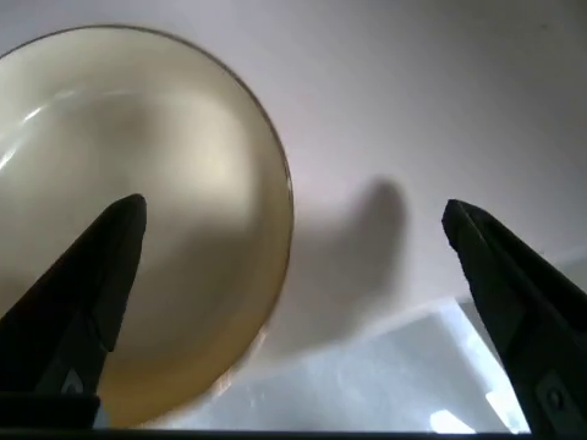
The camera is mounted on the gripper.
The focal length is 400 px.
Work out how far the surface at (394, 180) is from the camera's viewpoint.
The depth is 19.9 cm.
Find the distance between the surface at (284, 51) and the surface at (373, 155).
That's roughly 6.8 cm.
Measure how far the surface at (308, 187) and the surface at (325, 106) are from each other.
I get 4.2 cm.
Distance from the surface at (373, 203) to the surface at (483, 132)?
Just about 6.4 cm.
